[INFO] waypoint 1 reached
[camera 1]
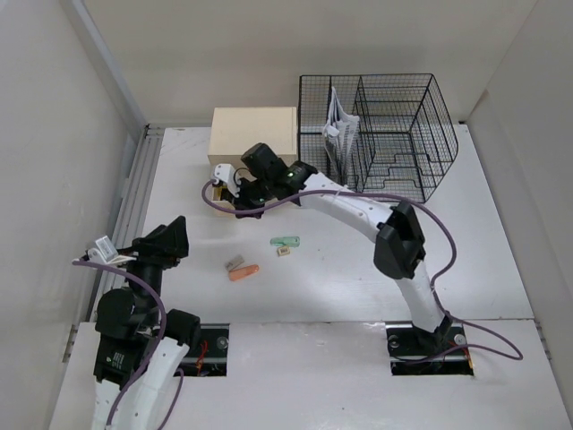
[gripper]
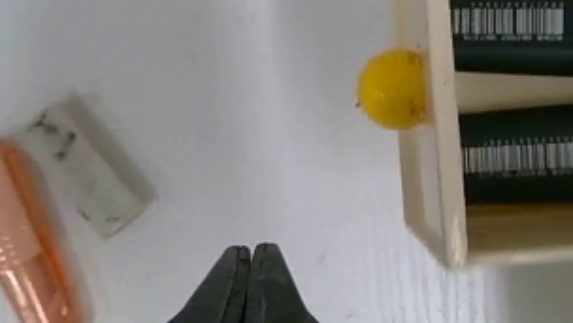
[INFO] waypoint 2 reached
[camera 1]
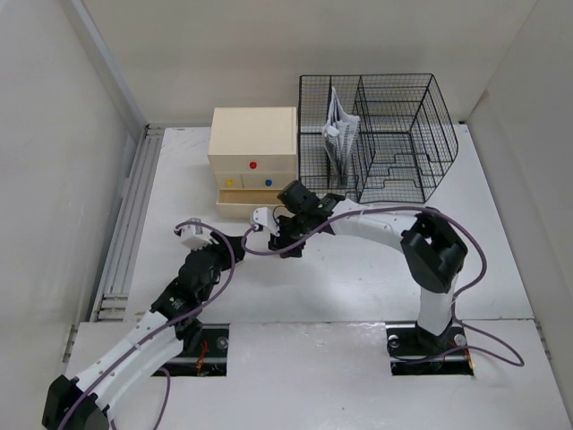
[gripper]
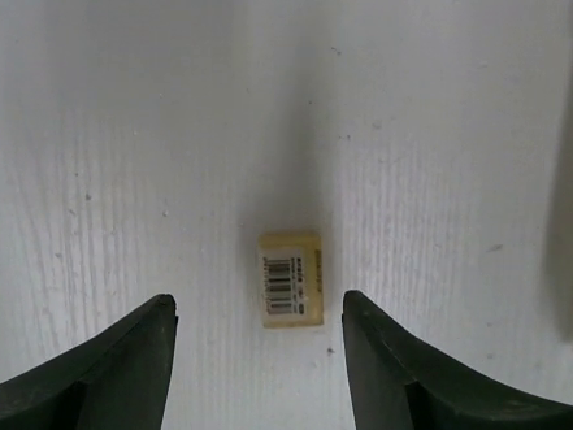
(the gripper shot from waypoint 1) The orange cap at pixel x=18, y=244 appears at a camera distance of 283 millimeters.
